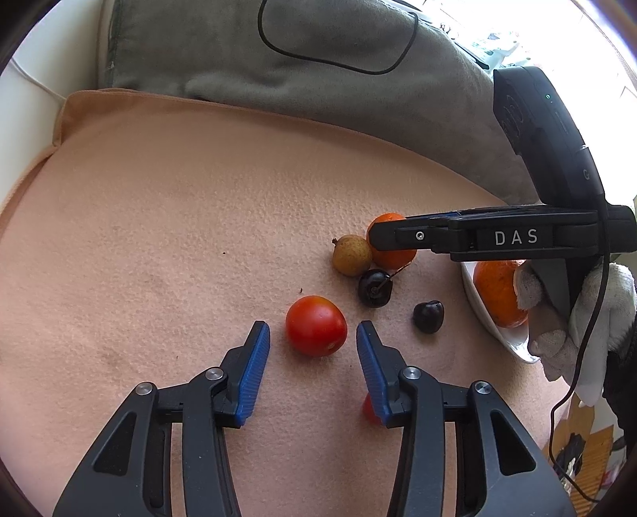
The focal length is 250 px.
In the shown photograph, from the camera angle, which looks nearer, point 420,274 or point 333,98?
point 420,274

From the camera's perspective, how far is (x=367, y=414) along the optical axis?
113 mm

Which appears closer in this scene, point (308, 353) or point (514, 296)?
point (308, 353)

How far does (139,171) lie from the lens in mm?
148

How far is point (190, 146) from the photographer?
0.591 feet

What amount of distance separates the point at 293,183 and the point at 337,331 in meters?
0.132

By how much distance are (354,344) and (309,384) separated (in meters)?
0.037

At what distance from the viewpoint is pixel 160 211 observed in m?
0.139

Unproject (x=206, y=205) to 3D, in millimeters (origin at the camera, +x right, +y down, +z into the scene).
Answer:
(-75, -40, 155)

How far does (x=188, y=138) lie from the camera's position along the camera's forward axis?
185mm

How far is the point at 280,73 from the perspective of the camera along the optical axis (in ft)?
0.652

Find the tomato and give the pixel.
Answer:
[316, 325]

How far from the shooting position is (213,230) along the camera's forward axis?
147 mm

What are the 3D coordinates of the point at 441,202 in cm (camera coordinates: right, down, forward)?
(16.5, -7.8, 28.0)

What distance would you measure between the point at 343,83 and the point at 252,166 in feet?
0.454

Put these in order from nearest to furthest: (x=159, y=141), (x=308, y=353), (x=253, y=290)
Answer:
1. (x=308, y=353)
2. (x=253, y=290)
3. (x=159, y=141)

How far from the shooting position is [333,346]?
115 millimetres

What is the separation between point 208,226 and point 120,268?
6.4 cm
